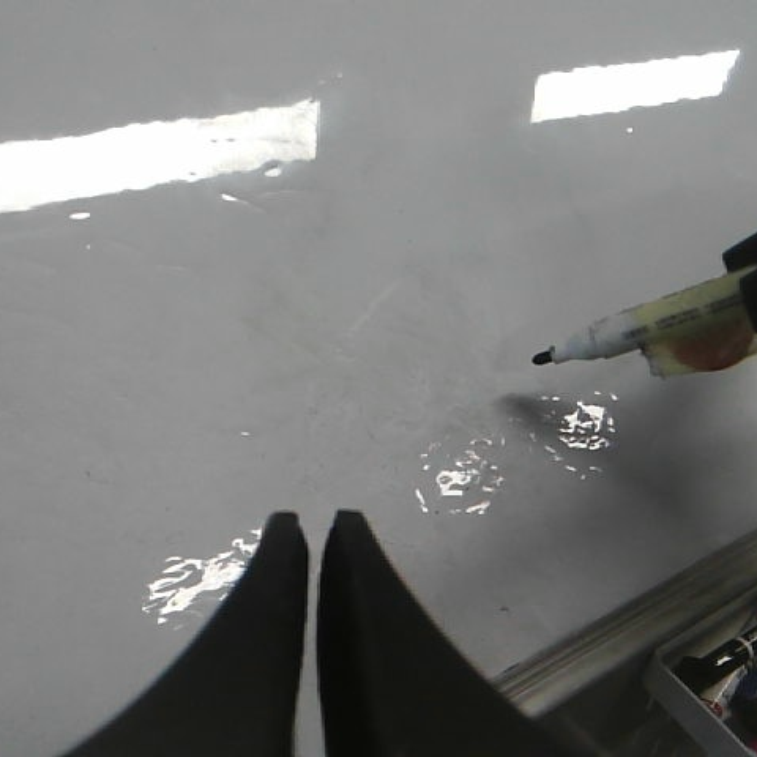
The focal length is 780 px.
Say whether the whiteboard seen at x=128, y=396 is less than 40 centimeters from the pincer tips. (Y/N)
Y.
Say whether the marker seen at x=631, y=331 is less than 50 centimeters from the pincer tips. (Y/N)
Y.
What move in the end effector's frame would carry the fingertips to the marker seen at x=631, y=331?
Right by 12.1 centimeters; down by 2.6 centimeters; forward by 17.8 centimeters.
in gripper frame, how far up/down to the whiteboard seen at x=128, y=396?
Down by 2.9 centimeters.
